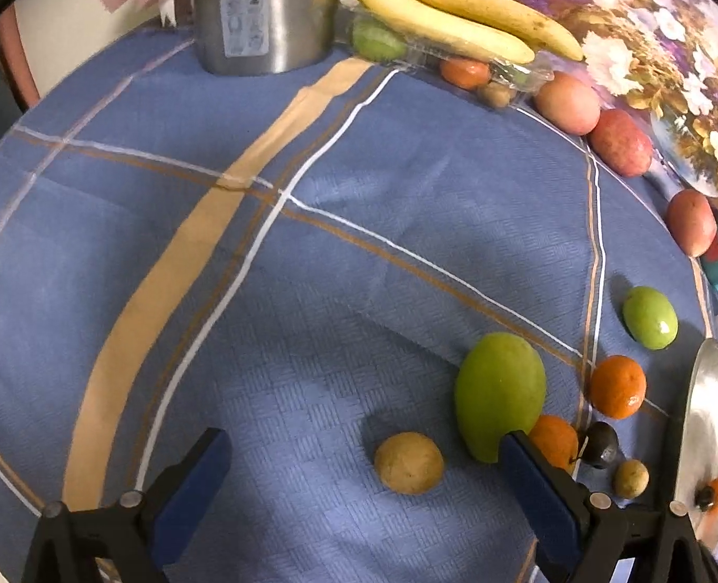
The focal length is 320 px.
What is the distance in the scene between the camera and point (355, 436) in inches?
4.71

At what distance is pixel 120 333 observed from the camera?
120 mm

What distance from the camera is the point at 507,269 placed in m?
0.163

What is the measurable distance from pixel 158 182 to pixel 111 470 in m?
0.155

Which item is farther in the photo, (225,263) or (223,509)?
(225,263)

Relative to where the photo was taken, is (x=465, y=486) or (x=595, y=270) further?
(x=595, y=270)

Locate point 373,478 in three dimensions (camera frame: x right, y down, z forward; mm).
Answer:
(6, 75, 114)

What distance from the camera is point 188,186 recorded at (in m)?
0.156

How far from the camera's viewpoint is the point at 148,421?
0.108m

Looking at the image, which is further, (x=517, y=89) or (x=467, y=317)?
(x=517, y=89)

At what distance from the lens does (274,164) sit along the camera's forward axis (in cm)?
16.8

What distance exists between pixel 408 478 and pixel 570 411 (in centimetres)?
10.4

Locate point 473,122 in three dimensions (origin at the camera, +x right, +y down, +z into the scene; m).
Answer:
(0.086, -0.134, 0.215)

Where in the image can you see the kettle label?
(241, 11)

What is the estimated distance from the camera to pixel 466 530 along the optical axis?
0.353 feet

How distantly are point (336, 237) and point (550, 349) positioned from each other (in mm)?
127

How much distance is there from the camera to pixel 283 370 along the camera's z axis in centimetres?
12.6

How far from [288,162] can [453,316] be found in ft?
0.400
